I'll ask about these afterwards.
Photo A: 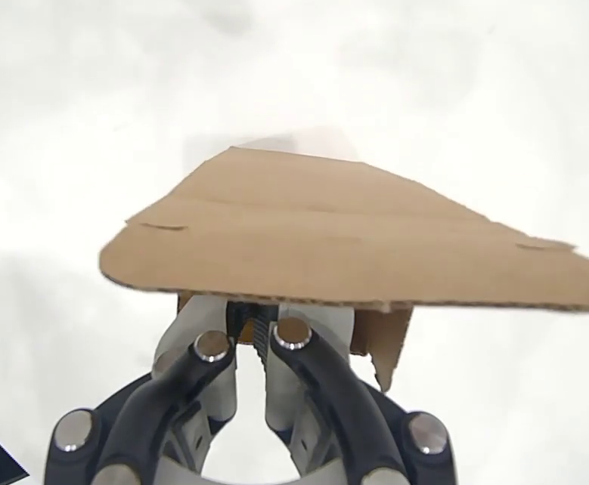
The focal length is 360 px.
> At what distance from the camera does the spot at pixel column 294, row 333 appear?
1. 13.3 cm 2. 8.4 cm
2
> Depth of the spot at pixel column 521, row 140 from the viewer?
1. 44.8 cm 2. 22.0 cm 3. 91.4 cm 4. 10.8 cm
2
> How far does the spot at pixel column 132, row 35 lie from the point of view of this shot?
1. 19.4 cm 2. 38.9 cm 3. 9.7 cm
1
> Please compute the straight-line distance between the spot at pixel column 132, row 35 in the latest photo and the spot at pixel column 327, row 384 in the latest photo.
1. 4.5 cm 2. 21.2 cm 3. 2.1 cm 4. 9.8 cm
2
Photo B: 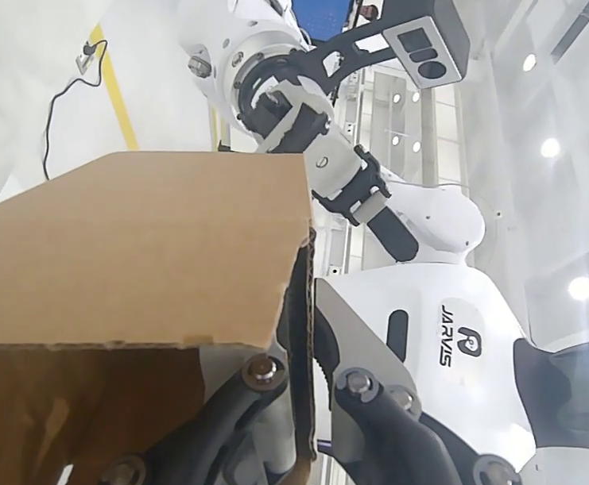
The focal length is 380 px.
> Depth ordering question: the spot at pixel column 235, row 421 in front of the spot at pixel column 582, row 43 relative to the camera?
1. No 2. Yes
2
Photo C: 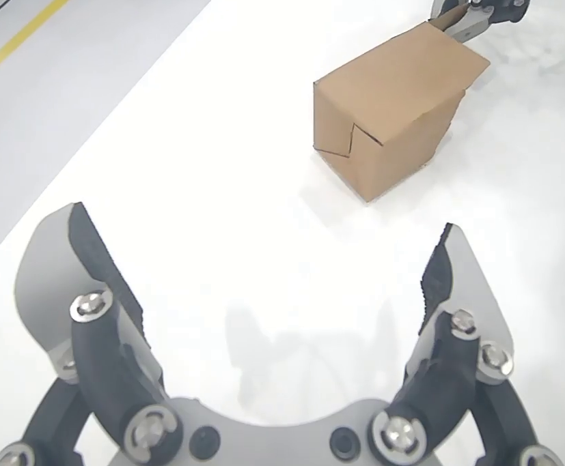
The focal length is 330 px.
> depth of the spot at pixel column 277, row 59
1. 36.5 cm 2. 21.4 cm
1
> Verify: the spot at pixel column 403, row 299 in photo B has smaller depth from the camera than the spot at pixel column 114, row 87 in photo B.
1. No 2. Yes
2
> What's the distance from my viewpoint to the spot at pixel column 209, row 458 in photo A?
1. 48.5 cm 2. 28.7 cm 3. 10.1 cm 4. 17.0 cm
2
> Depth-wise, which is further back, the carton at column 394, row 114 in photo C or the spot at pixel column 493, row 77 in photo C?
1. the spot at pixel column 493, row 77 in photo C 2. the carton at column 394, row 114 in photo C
1
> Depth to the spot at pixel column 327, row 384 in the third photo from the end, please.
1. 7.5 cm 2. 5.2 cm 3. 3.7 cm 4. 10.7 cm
1
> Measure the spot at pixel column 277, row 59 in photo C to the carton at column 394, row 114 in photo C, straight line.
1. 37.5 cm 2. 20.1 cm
2
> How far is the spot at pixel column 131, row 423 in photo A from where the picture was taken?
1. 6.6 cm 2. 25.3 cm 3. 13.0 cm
1
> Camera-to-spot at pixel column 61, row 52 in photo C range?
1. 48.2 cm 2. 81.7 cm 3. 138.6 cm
3
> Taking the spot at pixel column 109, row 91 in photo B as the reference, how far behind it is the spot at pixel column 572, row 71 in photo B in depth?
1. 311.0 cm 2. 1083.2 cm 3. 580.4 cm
1
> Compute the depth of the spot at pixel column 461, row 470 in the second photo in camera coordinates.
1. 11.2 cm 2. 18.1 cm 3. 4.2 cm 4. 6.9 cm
4
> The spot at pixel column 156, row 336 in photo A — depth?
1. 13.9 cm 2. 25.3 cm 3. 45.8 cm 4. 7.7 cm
2
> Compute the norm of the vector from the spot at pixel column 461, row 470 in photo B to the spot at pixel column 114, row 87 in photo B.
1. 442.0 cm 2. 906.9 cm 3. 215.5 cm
3
